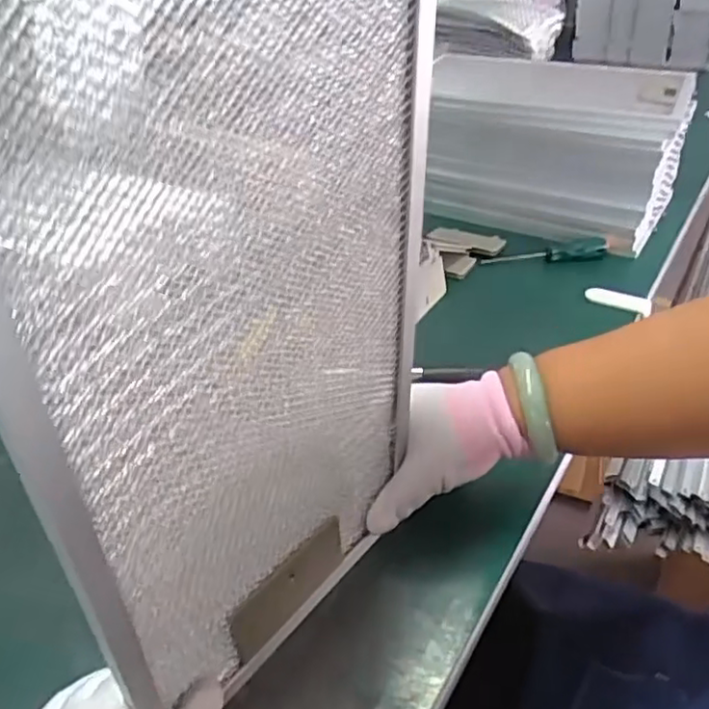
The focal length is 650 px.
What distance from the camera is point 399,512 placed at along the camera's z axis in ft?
1.346

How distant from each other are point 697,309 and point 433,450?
0.565 ft

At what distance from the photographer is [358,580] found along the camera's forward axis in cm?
40.2

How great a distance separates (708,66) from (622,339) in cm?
119.0

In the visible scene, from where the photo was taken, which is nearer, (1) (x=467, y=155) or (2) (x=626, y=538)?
(2) (x=626, y=538)

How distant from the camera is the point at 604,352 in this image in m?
0.387

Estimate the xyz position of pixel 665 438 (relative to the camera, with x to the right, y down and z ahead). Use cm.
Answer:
(18.3, 5.0, 38.5)

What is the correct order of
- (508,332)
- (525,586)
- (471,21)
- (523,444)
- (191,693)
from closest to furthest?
(191,693)
(523,444)
(525,586)
(508,332)
(471,21)

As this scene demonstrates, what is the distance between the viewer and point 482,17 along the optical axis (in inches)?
52.68

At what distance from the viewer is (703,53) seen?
1.327 metres

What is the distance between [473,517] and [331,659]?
0.141 meters

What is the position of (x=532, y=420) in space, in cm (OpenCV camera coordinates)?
(10.8, 4.0, 39.8)

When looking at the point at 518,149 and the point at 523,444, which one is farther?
the point at 518,149

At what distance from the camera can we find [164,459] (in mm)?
409

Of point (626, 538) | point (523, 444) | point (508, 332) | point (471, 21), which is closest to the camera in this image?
point (523, 444)

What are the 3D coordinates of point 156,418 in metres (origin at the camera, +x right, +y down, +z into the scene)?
(-0.125, 0.040, 0.411)

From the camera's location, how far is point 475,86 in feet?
2.365

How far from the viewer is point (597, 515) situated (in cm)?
65.4

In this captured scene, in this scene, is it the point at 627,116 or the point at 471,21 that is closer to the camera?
the point at 627,116

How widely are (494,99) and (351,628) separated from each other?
0.564 meters

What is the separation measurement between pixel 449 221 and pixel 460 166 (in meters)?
0.073

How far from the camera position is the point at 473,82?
0.733m

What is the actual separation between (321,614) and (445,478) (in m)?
0.109
